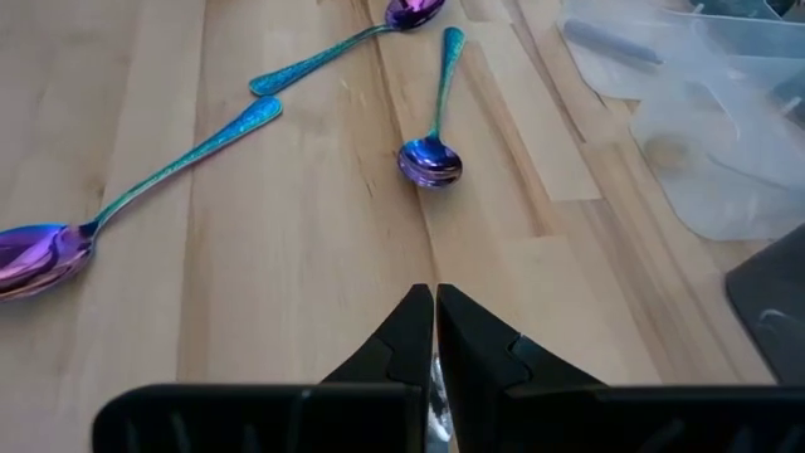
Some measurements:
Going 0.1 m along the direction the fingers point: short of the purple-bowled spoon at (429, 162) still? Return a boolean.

True

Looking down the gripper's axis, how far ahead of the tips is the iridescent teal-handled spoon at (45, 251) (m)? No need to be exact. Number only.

0.08

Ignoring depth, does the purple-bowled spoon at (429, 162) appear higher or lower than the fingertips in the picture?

Higher

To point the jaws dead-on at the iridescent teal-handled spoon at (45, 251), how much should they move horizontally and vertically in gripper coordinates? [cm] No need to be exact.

left 18, down 2

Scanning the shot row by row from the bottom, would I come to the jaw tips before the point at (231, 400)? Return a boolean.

False

